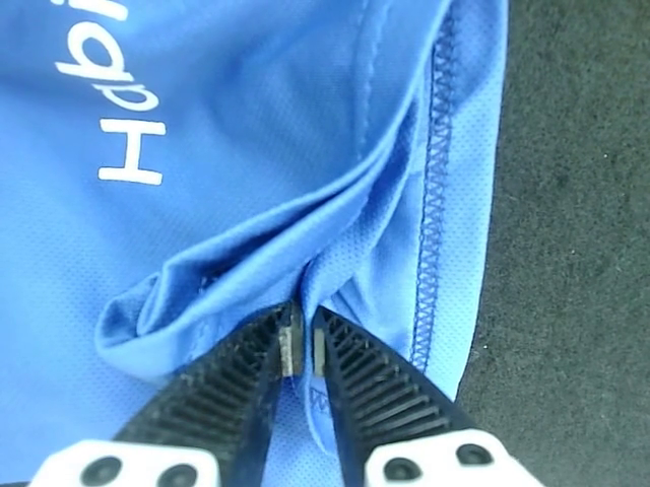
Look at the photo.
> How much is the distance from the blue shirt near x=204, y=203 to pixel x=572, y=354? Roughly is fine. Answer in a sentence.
It's about 135 mm.
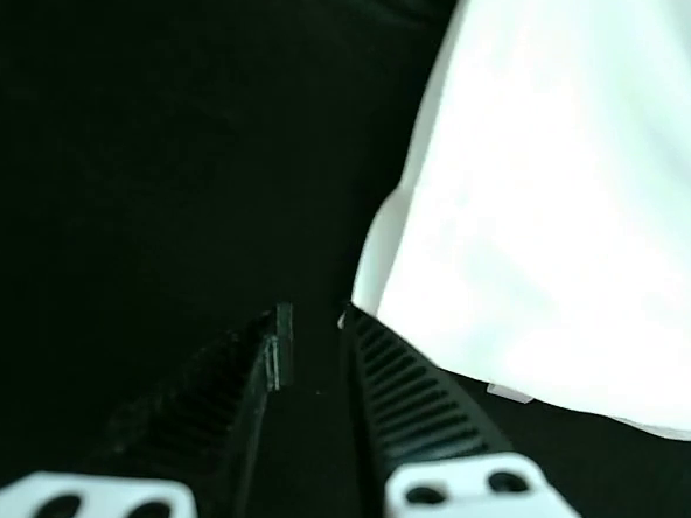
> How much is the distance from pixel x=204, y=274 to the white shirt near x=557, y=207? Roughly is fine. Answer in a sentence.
It's about 110 mm.
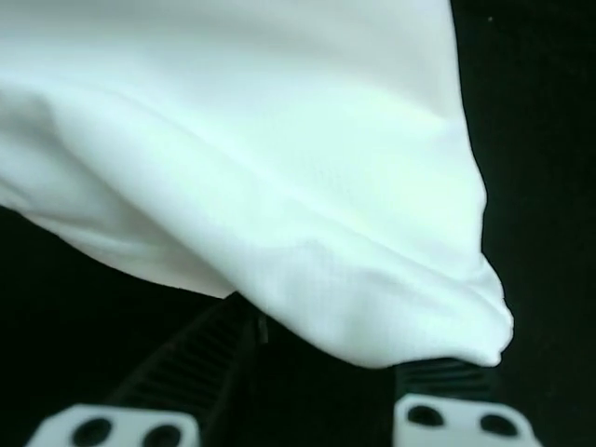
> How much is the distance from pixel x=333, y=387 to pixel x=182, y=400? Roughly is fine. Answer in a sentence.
It's about 68 mm.
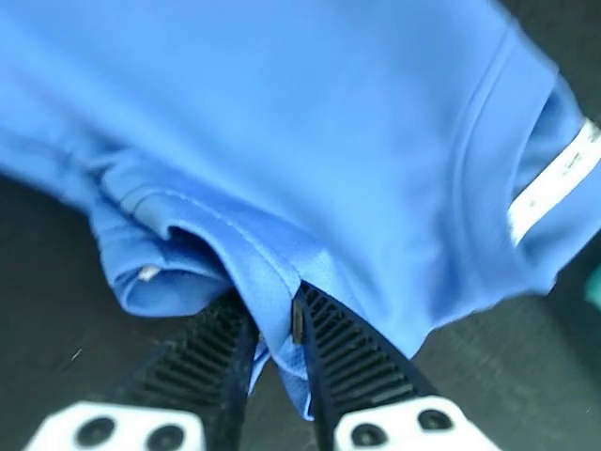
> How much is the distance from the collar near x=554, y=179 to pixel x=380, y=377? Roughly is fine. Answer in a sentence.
It's about 101 mm.
